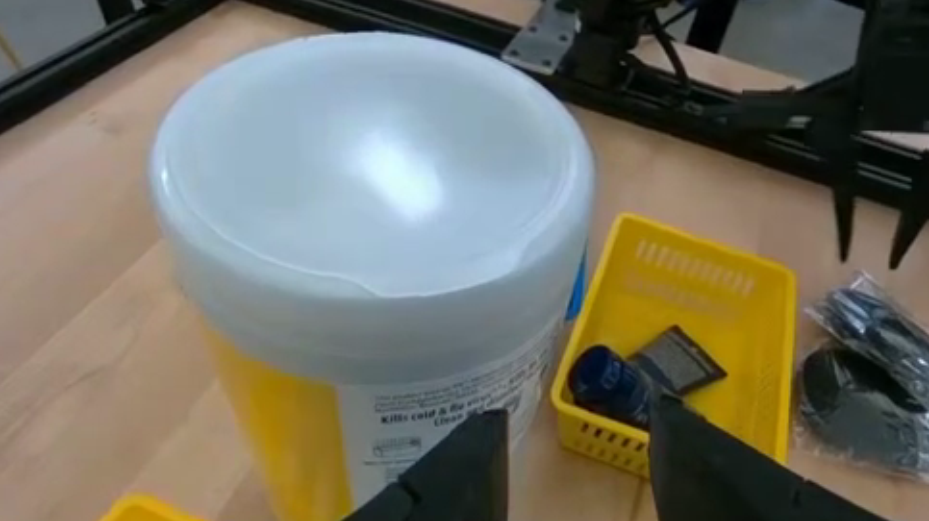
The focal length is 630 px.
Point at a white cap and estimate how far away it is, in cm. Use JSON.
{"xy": [372, 164], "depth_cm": 14.3}
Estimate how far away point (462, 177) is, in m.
0.144
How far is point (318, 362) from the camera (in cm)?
13.2
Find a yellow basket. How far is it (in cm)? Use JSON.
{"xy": [676, 279], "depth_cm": 39.6}
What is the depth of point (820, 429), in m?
0.370
